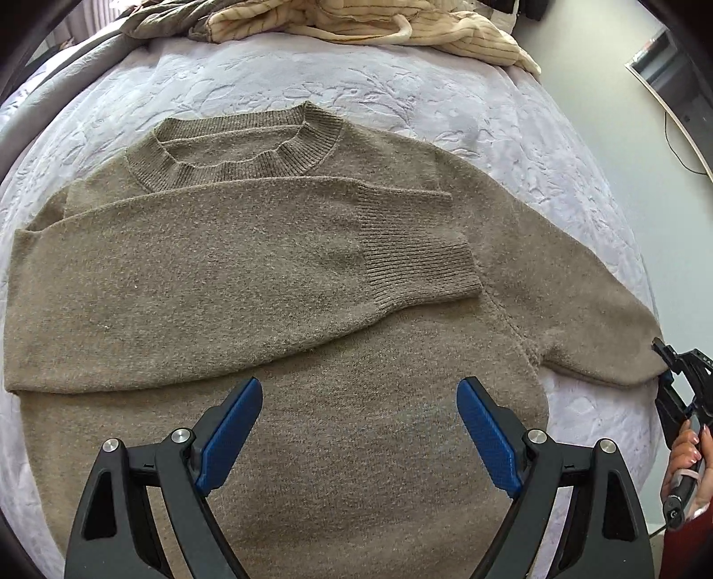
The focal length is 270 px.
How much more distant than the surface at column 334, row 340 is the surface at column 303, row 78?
4.6 cm.
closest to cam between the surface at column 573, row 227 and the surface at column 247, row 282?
The surface at column 247, row 282.
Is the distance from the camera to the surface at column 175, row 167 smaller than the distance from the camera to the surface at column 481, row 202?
Yes.
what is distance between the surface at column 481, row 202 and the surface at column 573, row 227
14.0 cm.
